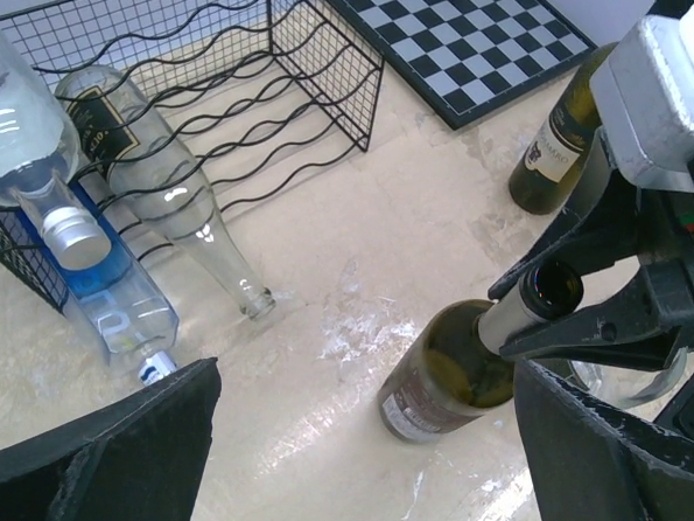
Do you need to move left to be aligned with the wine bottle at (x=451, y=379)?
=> No
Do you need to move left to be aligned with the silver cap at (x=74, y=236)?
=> Yes
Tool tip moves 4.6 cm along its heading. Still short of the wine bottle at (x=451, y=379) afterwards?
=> Yes
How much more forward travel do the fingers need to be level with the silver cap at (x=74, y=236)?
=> Estimated 15.8 cm.
